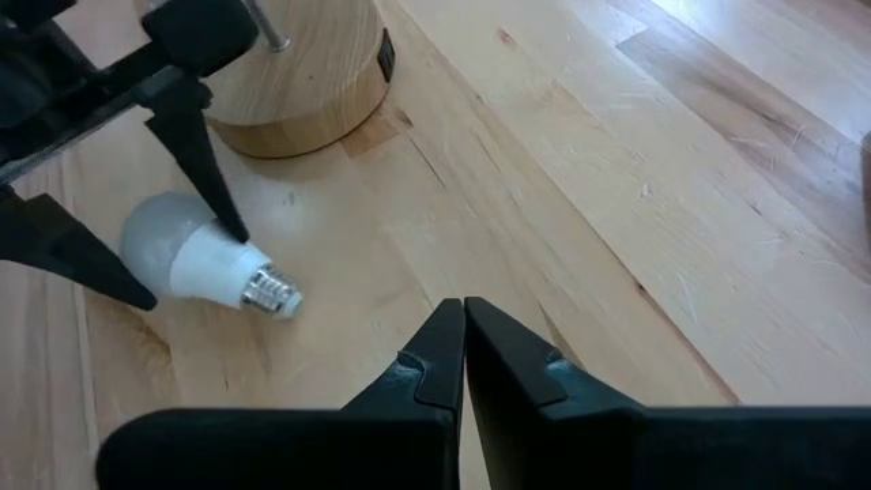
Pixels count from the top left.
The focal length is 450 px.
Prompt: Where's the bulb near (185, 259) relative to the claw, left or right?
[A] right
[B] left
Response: B

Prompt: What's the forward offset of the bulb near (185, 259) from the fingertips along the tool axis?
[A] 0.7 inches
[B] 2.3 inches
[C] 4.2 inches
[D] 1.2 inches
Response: C

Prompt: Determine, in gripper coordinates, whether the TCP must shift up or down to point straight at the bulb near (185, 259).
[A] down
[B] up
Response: A

